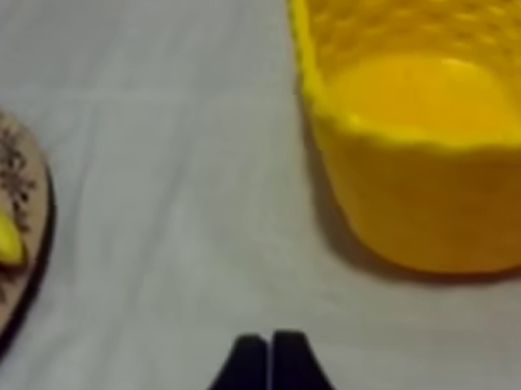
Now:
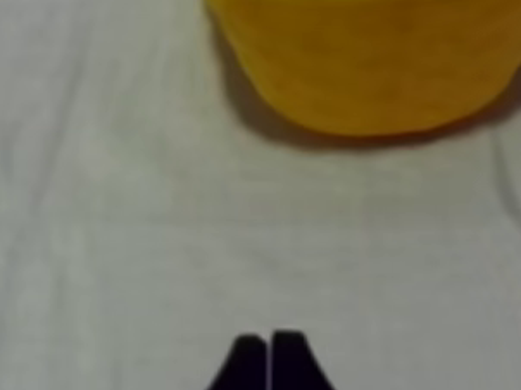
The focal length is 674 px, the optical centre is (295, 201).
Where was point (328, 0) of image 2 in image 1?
[426, 159]
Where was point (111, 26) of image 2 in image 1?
[212, 138]
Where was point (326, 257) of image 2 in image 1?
[395, 380]
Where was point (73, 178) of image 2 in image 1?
[169, 280]
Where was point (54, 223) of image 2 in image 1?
[148, 319]
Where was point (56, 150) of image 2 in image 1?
[154, 251]
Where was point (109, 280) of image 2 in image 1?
[196, 378]
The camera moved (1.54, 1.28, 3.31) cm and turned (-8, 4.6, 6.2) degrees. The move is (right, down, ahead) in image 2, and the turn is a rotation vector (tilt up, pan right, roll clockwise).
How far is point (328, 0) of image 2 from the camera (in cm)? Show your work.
In image 1: (426, 159)
Lens distortion: too large to triangulate
Depth by eye ≈ 22.9 cm
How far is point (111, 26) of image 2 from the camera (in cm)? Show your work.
In image 1: (212, 138)
Lens distortion: too large to triangulate
Depth by eye ≈ 38.1 cm
